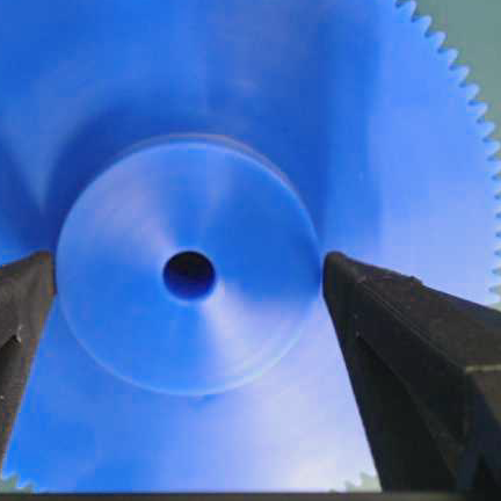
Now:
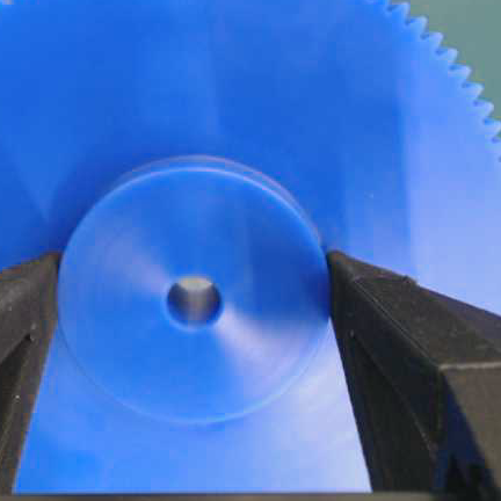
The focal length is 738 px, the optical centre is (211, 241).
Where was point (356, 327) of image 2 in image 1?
on the gripper
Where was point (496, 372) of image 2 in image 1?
on the gripper
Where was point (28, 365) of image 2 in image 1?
on the gripper
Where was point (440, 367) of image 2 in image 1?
on the gripper
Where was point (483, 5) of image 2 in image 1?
out of view
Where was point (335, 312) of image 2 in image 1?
on the gripper
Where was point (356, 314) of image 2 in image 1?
on the gripper
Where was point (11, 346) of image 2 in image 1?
on the gripper
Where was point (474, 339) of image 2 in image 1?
on the gripper
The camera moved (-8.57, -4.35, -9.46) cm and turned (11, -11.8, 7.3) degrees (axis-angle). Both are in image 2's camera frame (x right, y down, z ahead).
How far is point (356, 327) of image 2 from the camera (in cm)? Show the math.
Match in image 1: it moves with the camera, so can't triangulate
Estimated depth ≈ 14.0 cm
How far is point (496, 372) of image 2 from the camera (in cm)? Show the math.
Match in image 1: it moves with the camera, so can't triangulate
Estimated depth ≈ 9.6 cm
